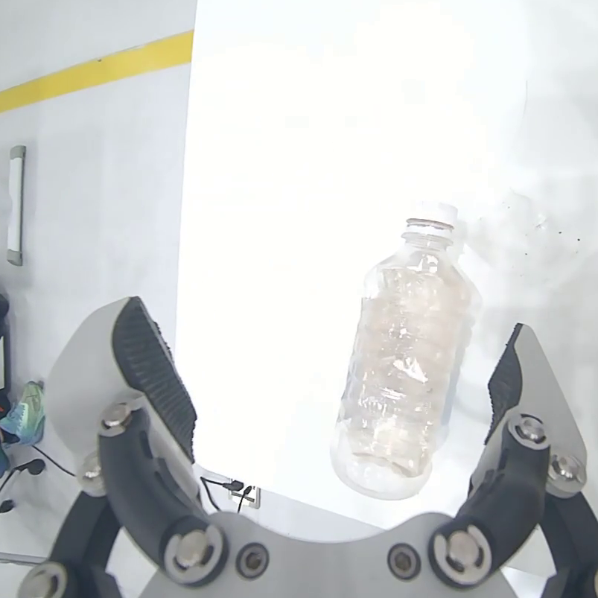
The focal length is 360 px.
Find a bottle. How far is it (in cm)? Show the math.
Location: (389, 430)
Opposite edges: (376, 496), (436, 204)
Apparent size = √((436 − 376)² + (496 − 204)²) = 298 px
Physical size ≈ 18.2 cm
Distance from the camera = focal length × physical size ÷ apparent size = 360 × 18.2 ÷ 298 = 22.0 cm
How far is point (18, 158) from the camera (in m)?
1.330
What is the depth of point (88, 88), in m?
1.225
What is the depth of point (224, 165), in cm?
31.2
